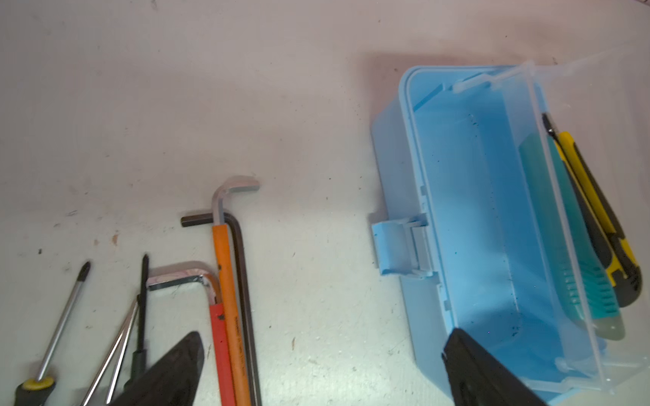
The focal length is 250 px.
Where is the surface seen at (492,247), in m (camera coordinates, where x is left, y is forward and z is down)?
(-0.192, 0.292, 0.047)

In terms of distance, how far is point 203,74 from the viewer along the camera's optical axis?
23.1 centimetres

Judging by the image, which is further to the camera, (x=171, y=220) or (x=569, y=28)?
(x=569, y=28)

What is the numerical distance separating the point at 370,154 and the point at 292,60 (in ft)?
0.389

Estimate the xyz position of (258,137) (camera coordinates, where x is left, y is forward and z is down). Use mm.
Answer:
(63, 237, -57)

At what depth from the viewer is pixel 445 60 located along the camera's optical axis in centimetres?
31.0

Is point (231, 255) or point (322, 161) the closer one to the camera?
point (231, 255)

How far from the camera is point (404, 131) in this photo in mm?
200

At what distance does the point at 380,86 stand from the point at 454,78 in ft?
0.256

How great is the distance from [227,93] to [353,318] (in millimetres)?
229

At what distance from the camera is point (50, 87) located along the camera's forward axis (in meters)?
0.199

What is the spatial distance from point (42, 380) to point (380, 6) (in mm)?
431

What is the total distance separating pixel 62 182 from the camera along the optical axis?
0.634 feet

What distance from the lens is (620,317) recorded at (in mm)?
196

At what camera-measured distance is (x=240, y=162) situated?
23.0 cm

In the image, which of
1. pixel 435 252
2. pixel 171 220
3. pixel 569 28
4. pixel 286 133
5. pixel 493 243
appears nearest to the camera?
pixel 435 252

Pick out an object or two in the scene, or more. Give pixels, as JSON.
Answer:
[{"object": "clear lid", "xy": [646, 156]}]

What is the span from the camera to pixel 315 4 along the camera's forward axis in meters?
0.271
